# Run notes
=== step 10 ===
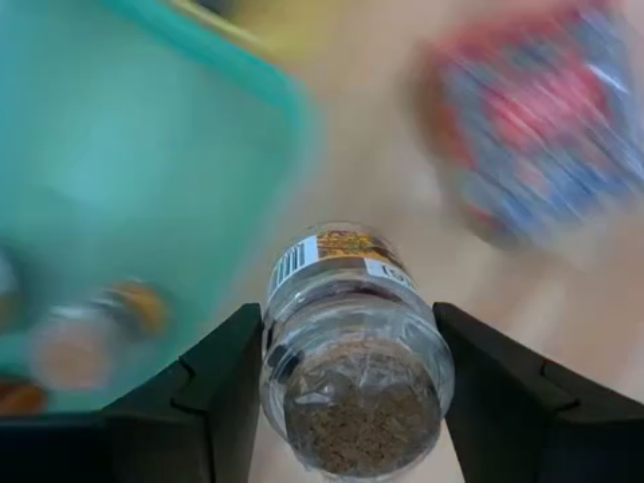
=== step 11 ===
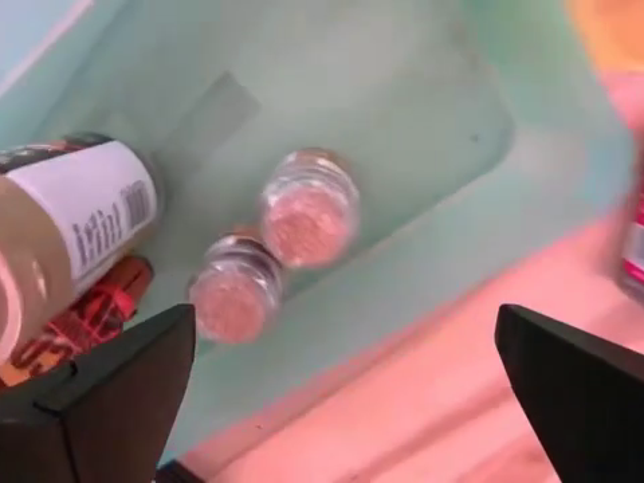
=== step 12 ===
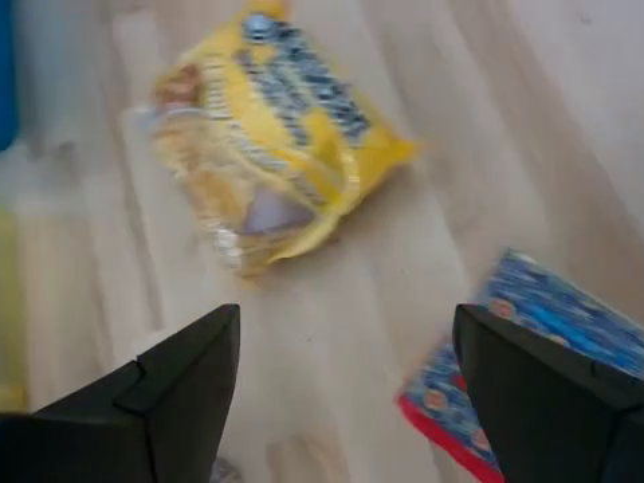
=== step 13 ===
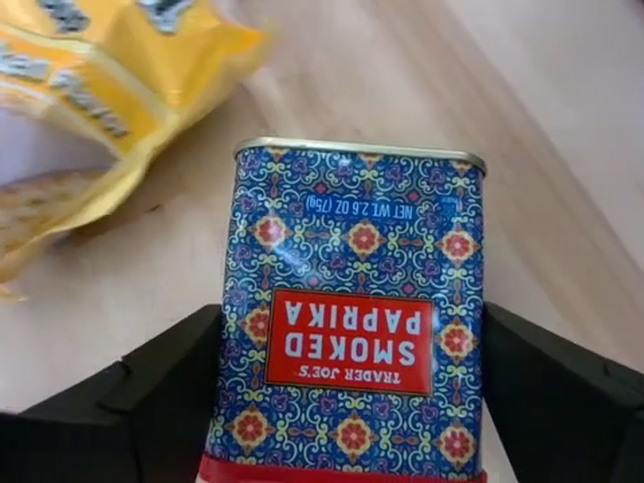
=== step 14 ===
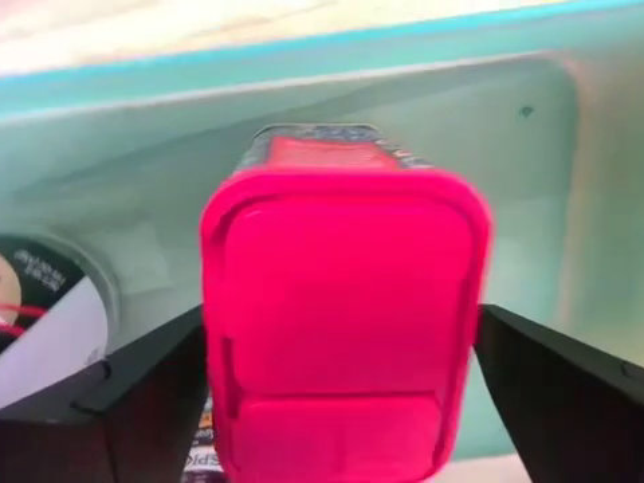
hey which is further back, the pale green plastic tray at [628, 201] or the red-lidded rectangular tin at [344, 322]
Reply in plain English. The pale green plastic tray is further.
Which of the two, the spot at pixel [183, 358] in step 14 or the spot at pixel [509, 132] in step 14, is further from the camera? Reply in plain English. That's the spot at pixel [509, 132] in step 14.
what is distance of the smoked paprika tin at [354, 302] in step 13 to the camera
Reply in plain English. Around 94 mm.
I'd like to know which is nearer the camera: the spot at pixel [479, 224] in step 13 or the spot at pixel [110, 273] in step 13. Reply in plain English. I'd say the spot at pixel [479, 224] in step 13.
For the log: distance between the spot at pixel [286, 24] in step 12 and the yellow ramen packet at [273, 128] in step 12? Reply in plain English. approx 56 mm
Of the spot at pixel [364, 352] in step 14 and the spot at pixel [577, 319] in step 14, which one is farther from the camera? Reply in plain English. It's the spot at pixel [577, 319] in step 14.
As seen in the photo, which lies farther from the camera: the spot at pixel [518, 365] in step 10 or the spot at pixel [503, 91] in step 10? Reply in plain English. The spot at pixel [503, 91] in step 10 lies farther out.
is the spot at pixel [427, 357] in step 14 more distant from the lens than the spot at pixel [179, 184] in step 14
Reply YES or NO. NO
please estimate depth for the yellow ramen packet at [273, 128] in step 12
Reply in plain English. Maybe 223 mm.
